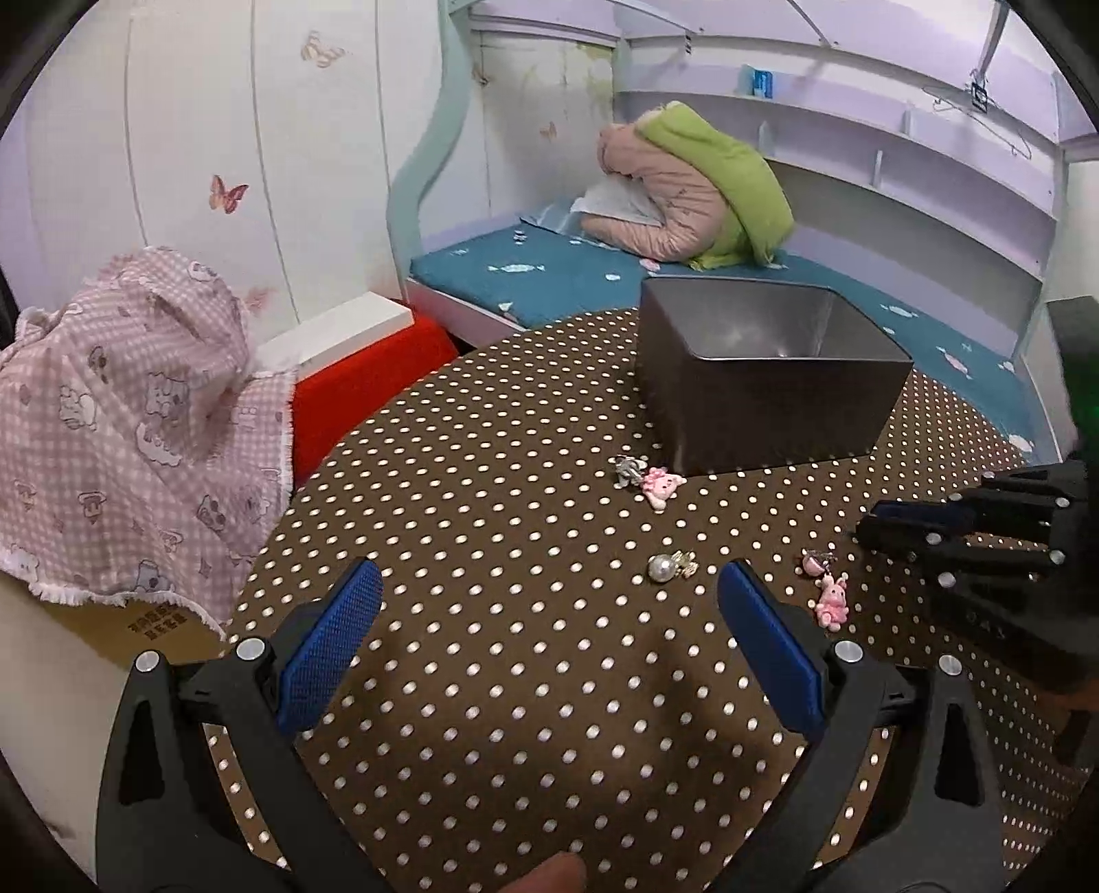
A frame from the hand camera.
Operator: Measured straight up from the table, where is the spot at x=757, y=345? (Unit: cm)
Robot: 2.2
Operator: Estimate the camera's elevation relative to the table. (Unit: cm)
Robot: 15.3
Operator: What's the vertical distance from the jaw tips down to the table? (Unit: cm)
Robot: 3.9
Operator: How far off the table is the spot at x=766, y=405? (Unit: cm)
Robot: 4.3
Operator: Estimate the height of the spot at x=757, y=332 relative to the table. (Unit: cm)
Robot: 3.2
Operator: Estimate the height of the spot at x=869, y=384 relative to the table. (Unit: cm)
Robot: 5.5
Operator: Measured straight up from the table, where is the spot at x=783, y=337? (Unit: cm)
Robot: 2.9
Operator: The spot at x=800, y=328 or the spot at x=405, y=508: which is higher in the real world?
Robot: spot at x=800, y=328
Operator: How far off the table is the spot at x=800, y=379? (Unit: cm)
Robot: 5.8
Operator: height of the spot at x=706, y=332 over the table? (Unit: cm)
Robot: 3.2
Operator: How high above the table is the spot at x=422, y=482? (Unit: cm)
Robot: 0.0
